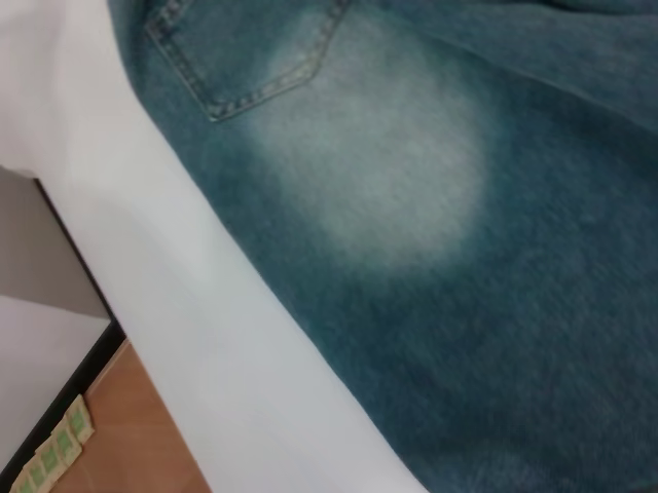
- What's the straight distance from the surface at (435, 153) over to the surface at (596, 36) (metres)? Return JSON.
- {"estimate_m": 0.078}
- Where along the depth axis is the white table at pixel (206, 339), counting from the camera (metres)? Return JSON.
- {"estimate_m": 0.304}
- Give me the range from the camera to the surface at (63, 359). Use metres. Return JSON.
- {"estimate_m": 1.361}
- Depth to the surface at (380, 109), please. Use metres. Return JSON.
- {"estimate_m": 0.281}
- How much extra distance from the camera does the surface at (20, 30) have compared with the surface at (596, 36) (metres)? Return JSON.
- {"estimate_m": 0.328}
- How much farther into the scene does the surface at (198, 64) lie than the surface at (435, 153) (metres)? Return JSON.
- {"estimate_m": 0.100}
